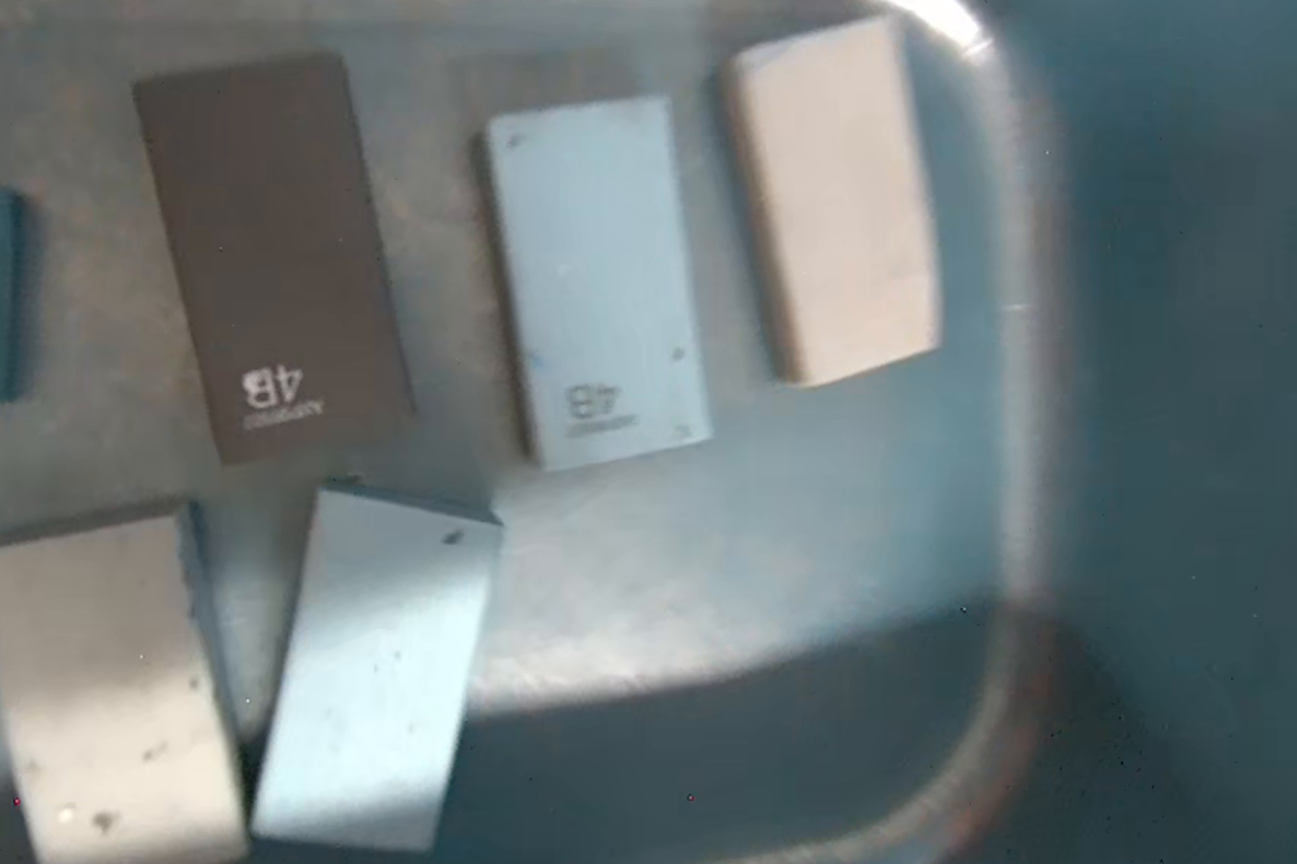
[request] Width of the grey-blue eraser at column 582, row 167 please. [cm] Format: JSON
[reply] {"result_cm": 2.4}
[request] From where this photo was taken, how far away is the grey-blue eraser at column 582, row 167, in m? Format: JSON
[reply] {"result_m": 0.128}
